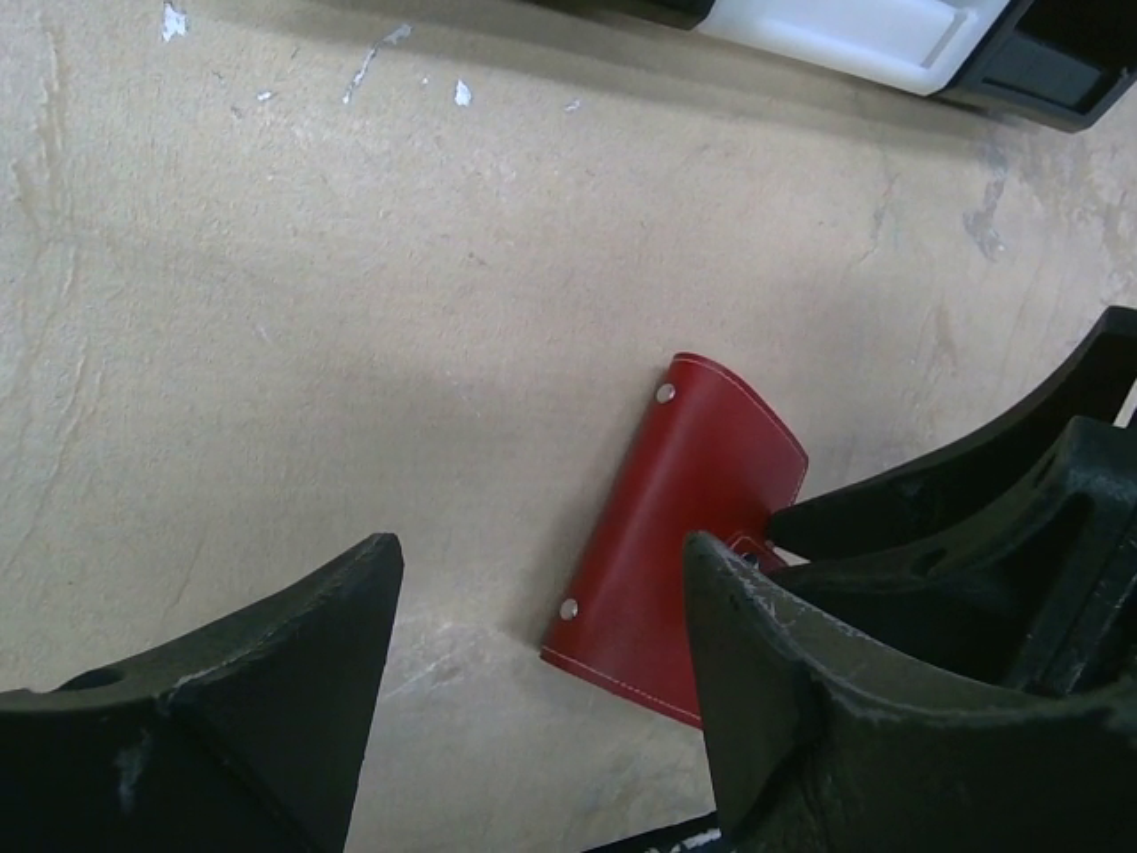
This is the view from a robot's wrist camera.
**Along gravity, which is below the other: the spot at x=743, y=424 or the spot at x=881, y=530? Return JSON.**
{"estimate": "spot at x=743, y=424"}

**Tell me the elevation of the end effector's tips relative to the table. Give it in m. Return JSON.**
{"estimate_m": 0.056}

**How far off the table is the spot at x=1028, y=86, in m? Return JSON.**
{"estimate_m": 0.033}

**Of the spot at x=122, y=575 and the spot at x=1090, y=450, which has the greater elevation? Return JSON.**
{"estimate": "spot at x=1090, y=450"}

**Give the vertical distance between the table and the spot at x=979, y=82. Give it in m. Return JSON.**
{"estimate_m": 0.035}

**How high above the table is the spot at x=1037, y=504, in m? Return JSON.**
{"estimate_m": 0.121}

